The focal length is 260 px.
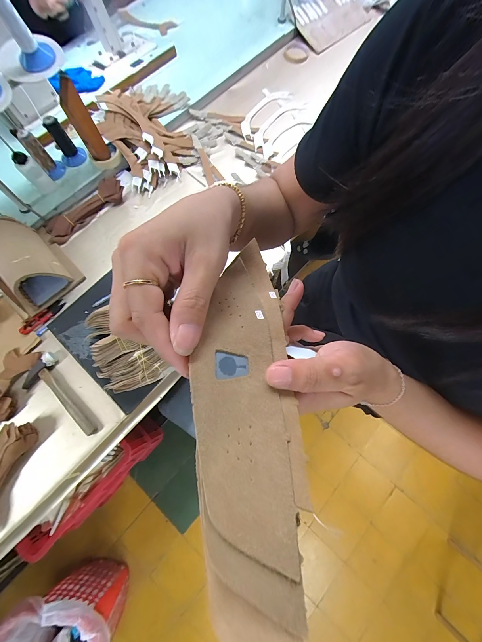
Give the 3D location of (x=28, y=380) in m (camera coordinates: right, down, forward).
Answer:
(-0.484, 0.135, 0.590)

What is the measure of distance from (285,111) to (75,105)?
0.609 meters

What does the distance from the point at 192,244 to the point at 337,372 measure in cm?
11.8

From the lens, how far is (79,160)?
2.463 feet

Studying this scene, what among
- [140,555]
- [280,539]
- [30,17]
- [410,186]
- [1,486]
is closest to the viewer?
[280,539]

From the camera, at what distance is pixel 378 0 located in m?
0.967

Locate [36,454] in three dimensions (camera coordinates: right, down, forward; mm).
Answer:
(-457, 299, 578)

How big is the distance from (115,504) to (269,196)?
1446 mm

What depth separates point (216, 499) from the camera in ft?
0.401

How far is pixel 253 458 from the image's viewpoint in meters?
0.135

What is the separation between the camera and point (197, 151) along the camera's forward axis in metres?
0.779

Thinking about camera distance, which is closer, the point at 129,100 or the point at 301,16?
the point at 129,100

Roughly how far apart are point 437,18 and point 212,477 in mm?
277

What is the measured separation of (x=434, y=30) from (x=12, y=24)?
72.3 cm

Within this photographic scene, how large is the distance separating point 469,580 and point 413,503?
35.0 cm

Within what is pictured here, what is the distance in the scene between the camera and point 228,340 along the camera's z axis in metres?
0.164

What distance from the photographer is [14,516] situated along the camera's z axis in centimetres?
54.3

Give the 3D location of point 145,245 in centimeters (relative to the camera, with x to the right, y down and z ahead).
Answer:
(-5.3, -4.2, 14.3)

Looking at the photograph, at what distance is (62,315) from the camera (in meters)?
0.634

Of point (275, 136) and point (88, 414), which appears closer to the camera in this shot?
point (88, 414)

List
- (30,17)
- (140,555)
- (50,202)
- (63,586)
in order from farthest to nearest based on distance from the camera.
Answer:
(140,555) → (63,586) → (30,17) → (50,202)

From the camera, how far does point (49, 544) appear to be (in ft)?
2.528

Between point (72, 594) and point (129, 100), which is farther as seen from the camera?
point (72, 594)
